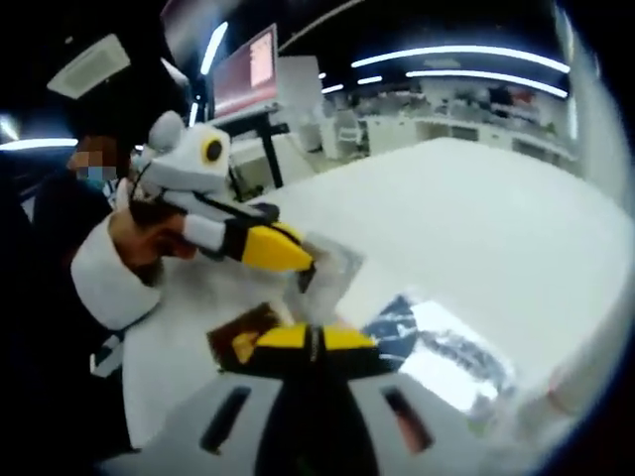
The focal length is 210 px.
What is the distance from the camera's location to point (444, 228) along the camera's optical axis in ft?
0.70

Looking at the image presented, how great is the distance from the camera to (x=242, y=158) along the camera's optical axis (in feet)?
5.39

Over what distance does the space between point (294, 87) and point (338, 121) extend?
158.9 centimetres

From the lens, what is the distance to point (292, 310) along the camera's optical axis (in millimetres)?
157

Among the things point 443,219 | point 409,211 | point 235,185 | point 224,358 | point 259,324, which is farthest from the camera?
point 235,185

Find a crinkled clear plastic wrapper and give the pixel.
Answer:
(333, 273)

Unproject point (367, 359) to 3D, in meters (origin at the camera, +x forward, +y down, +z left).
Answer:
(0.075, 0.053, -0.022)

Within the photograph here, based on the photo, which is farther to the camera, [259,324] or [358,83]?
[358,83]

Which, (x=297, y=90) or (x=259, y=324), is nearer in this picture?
(x=259, y=324)

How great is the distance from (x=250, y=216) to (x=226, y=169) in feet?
0.21

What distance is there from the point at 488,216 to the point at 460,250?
0.10 metres

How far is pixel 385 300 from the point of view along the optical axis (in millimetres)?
152

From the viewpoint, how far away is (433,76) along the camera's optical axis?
288.3 centimetres

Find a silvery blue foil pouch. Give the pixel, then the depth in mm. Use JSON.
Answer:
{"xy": [442, 342], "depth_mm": 105}

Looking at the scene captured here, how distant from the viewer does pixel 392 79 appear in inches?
133.92

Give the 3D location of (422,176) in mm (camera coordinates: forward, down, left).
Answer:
(363, -117, -211)

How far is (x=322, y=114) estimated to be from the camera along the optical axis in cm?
349.8

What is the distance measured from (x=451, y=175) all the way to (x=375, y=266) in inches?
12.54

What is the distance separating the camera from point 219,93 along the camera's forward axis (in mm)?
545
